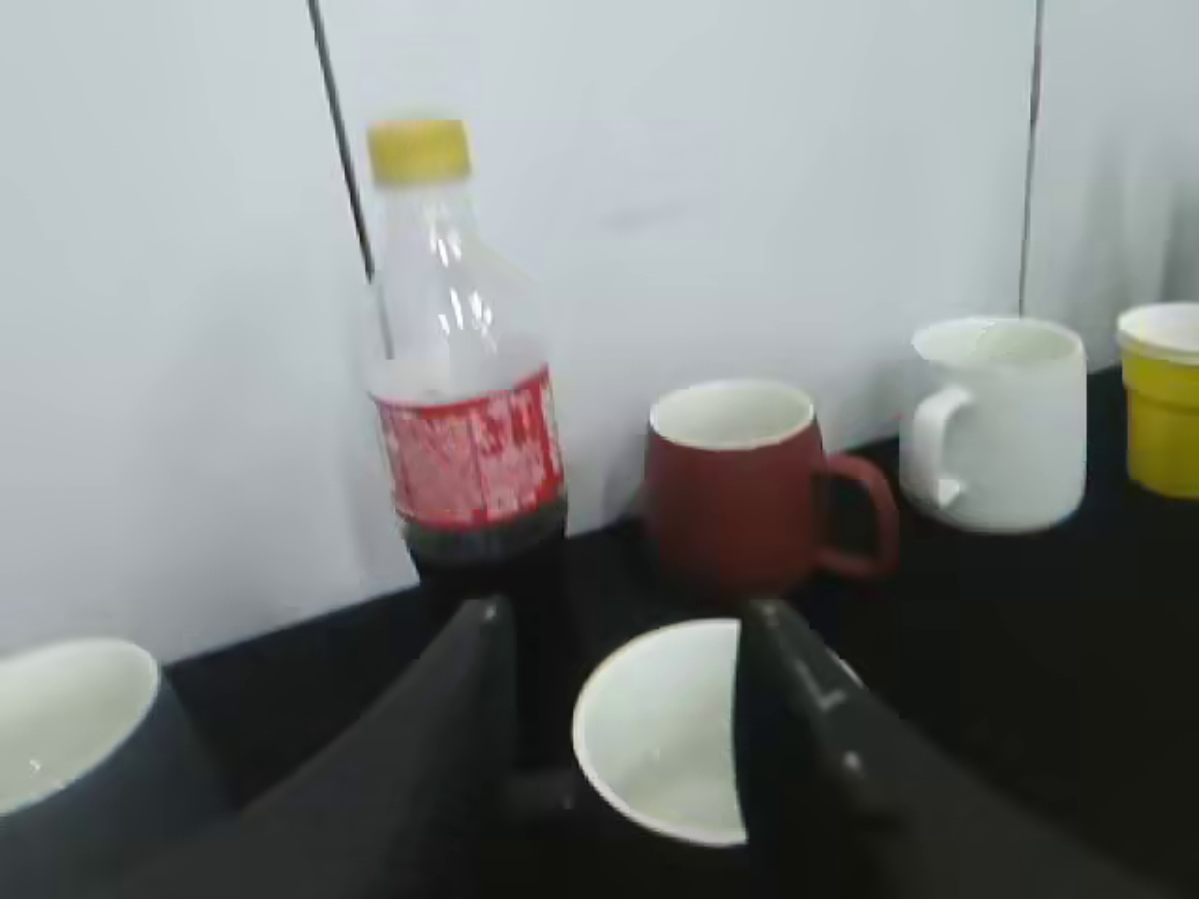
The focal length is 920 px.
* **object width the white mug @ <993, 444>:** 9.2 cm.
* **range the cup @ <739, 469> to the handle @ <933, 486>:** 11.1 cm.
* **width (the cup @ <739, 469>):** 10.1 cm.
